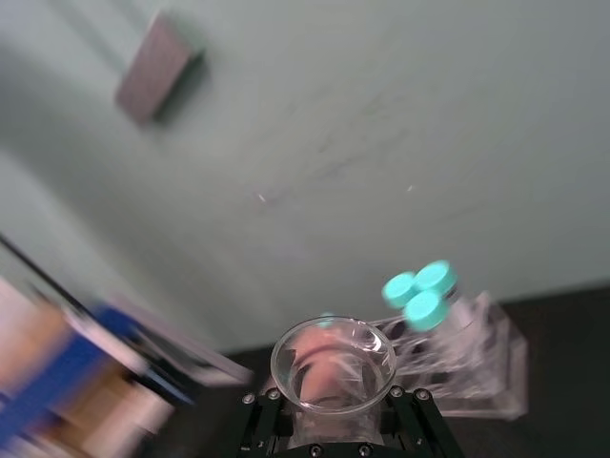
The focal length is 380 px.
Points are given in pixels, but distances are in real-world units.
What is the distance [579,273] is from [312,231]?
0.529 m

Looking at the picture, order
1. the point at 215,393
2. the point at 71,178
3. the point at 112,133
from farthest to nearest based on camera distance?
the point at 71,178, the point at 112,133, the point at 215,393

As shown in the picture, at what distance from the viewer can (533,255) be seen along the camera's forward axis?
684mm

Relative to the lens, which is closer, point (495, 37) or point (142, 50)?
point (495, 37)

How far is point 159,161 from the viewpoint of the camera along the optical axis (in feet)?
3.151

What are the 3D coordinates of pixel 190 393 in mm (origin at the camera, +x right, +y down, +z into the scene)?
(-235, 336, 766)

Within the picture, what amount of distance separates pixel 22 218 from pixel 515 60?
1793mm

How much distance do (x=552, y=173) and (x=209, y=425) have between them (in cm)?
69.5

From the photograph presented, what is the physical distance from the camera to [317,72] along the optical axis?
643 millimetres

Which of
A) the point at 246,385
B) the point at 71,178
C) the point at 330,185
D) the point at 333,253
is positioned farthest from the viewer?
the point at 71,178

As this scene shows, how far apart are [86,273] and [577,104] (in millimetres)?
1753

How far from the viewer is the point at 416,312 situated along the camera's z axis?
0.311 m

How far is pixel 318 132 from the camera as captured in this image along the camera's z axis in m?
0.714

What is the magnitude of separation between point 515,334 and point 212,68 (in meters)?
0.672

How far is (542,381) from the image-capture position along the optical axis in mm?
328

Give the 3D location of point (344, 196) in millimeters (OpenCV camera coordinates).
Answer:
(83, -70, 781)

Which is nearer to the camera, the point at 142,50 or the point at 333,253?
the point at 142,50

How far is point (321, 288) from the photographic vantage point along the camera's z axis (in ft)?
3.301

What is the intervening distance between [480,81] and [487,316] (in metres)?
0.373

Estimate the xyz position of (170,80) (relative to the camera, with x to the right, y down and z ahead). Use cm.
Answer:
(-26.3, -29.2, 73.0)

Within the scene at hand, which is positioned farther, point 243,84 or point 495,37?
point 243,84

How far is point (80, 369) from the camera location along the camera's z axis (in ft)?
2.033

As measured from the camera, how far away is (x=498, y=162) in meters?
0.609
